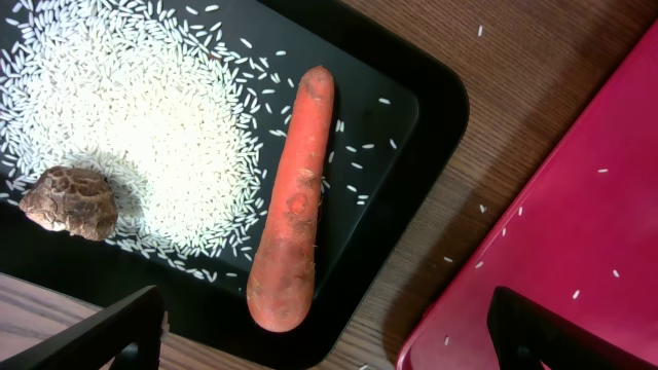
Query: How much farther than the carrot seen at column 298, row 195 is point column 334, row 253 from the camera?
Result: That's about 1.5 inches.
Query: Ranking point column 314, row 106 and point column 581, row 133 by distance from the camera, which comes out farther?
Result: Point column 581, row 133, by depth.
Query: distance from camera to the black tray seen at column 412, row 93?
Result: The camera is 7.6 inches from the black tray seen at column 412, row 93.
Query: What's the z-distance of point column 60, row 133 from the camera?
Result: Close to 7.3 inches.
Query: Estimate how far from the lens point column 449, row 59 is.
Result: Looks like 7.6 inches.
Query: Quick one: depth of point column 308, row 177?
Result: Around 7.1 inches.
